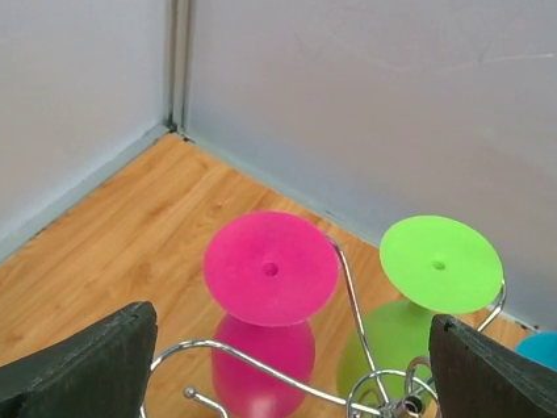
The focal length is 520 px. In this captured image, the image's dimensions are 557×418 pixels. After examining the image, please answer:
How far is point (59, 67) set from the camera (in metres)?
0.628

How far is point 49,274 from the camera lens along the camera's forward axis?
637 millimetres

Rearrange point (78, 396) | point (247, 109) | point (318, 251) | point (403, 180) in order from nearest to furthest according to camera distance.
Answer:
point (78, 396), point (318, 251), point (403, 180), point (247, 109)

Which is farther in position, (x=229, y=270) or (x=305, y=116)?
(x=305, y=116)

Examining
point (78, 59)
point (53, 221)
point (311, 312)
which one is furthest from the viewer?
point (53, 221)

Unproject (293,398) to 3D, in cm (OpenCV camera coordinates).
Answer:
(1.1, 14.3, 37.6)

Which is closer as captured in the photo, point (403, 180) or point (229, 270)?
point (229, 270)

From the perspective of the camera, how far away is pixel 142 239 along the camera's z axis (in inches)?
27.51

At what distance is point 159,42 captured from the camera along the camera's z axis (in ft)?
2.569

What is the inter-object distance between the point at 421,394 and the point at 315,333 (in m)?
0.399

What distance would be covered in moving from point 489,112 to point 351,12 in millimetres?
209

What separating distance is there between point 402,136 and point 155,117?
1.337 ft

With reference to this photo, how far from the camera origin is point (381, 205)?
795mm

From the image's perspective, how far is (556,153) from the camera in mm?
612

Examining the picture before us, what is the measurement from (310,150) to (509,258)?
13.18 inches

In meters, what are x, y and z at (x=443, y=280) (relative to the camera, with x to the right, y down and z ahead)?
(0.097, 0.042, 0.296)

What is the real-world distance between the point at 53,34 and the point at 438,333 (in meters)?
0.592

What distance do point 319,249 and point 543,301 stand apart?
589 millimetres

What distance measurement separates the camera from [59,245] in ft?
2.191

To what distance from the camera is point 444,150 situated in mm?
687

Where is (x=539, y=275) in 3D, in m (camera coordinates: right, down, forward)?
(0.375, 0.095, 0.719)

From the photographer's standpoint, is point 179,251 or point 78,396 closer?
point 78,396

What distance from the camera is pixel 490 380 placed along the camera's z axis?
0.099 meters
